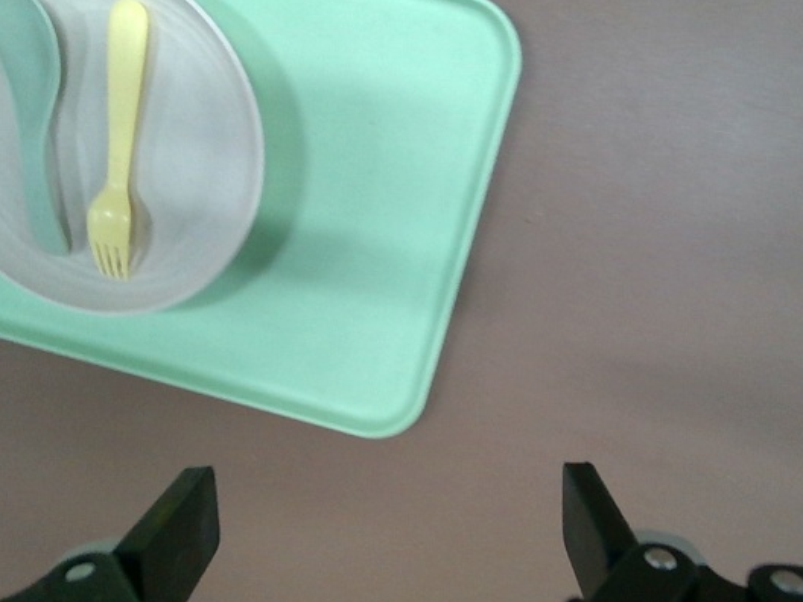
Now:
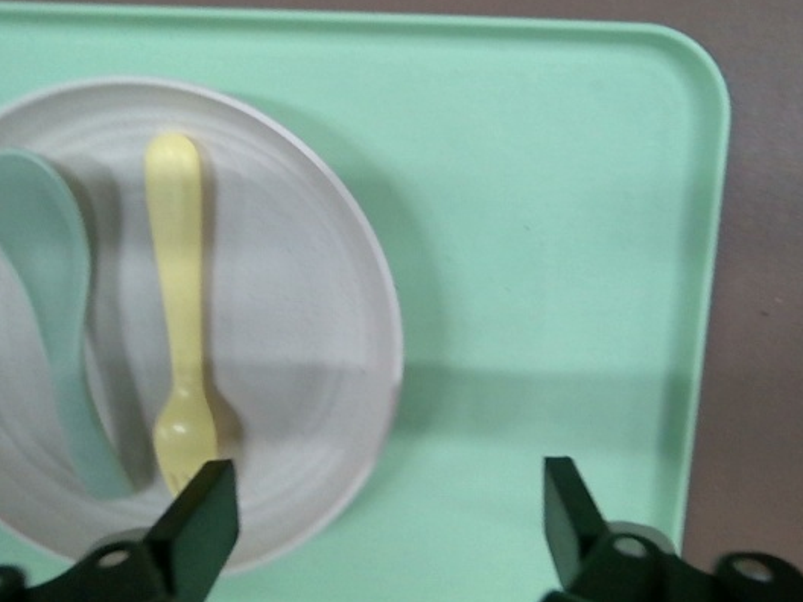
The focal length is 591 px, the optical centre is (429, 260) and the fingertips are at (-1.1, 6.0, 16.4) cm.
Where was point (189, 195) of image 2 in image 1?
[137, 46]
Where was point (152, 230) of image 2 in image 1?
[108, 66]
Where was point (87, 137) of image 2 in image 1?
out of view
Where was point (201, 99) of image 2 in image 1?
out of view
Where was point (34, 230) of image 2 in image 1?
[23, 47]
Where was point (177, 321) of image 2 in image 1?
[116, 136]
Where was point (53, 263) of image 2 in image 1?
[34, 75]
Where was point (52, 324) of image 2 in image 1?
[27, 118]
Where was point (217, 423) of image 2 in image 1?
[134, 216]
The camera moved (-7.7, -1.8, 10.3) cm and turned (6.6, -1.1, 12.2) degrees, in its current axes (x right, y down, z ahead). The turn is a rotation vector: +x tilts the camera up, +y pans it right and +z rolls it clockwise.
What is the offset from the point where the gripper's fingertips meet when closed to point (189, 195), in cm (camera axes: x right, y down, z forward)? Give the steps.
In image 1: (137, 46)
Lens distortion: too large to triangulate
Depth: about 22.5 cm
Right of the camera = (x - centre x) * depth / focal length = (189 - 429) * 22.5 / 591 = -9.1 cm
Down from the camera = (y - centre y) * depth / focal length = (195 - 260) * 22.5 / 591 = -2.5 cm
Offset = (right, down, depth) - fingertips = (-9.1, -2.5, 22.5) - (-1.1, 6.0, 16.4) = (-8.0, -8.5, 6.1) cm
Between the fingers? no
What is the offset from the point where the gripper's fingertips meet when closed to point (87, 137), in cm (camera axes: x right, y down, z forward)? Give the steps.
In image 1: out of view, so can't triangulate
Depth: about 22.5 cm
Right of the camera: about -13.2 cm
Down from the camera: about -4.8 cm
Offset = (right, down, depth) - fingertips = (-13.2, -4.8, 22.5) - (-1.1, 6.0, 16.4) = (-12.1, -10.8, 6.1) cm
Between the fingers? no
